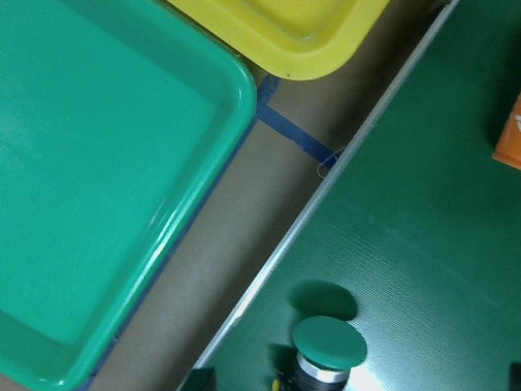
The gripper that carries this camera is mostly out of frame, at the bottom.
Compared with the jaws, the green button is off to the left.
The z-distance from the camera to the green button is 25.2 cm.
